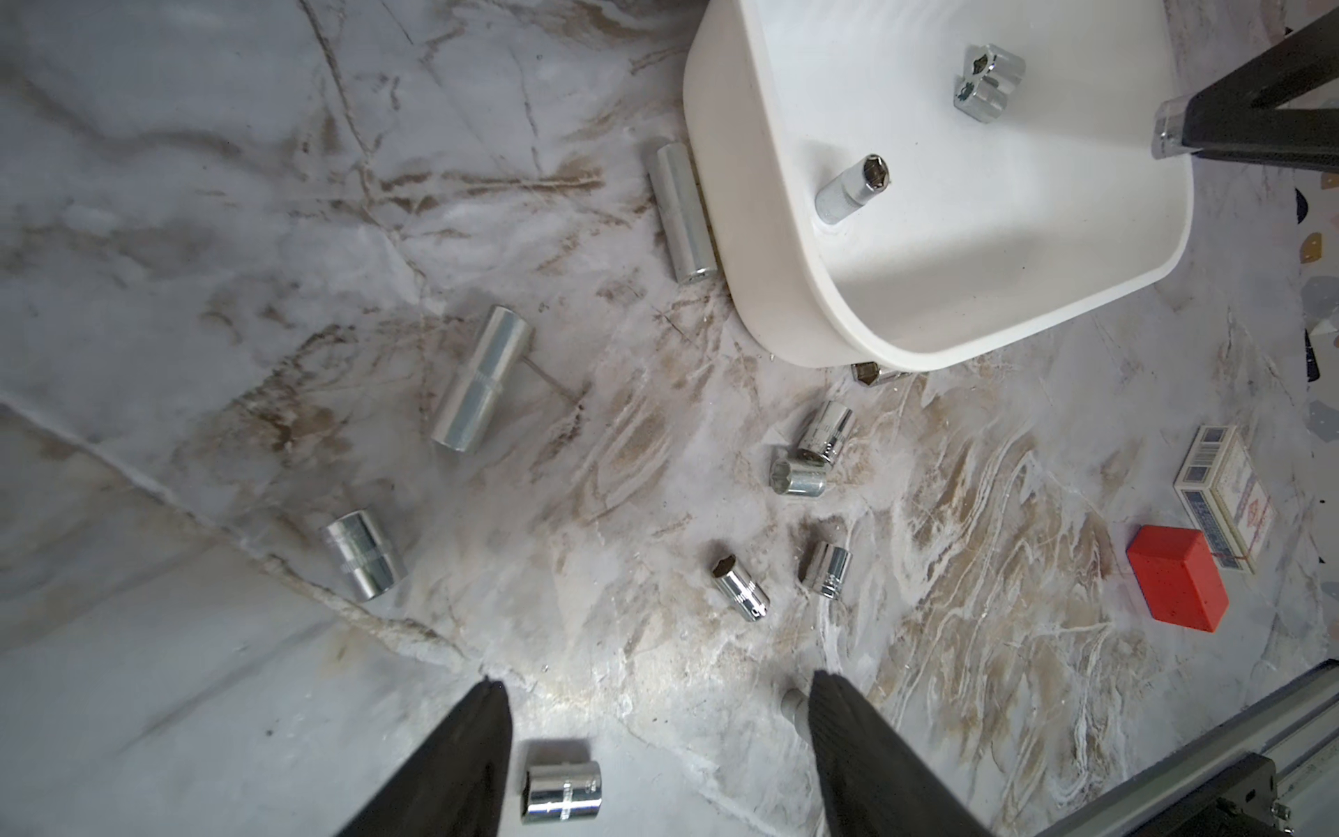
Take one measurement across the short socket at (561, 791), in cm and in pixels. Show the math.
True size ≈ 2.7 cm
Endpoints: (522, 794), (601, 789)
Size in the image = √((601 − 522)² + (794 − 789)²) = 79 px
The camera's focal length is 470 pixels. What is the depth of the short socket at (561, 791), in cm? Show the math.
Distance from the camera = focal length × true size / size in the image = 470 × 2.7 / 79 = 16.1 cm
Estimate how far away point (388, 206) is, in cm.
15.7
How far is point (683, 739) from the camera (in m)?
0.192
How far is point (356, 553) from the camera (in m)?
0.140
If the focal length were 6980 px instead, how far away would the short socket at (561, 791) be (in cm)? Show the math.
Distance from the camera = focal length × true size / size in the image = 6980 × 2.7 / 79 = 238.6 cm
